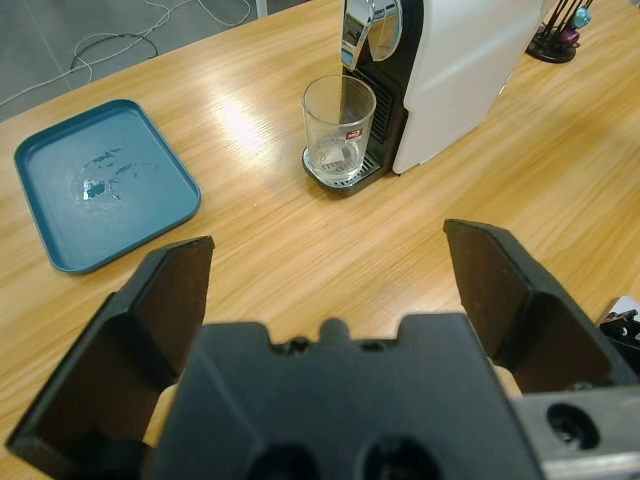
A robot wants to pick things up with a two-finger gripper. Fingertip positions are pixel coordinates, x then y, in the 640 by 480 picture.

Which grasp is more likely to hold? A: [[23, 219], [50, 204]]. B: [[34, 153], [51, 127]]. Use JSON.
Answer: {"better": "A", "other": "slips"}

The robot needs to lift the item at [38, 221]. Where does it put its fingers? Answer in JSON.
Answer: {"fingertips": [[158, 153], [178, 144]]}

